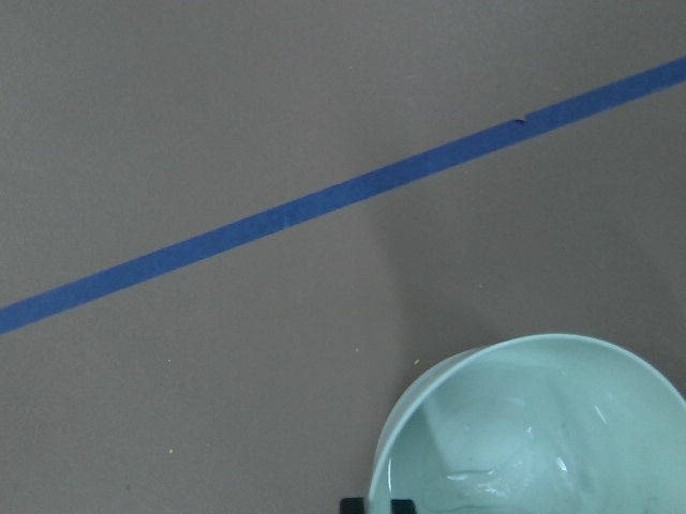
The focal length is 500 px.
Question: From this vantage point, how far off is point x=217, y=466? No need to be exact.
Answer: 21 centimetres.

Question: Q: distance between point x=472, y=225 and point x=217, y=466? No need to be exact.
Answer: 15 centimetres.

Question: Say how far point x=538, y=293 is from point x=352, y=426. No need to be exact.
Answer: 10 centimetres.

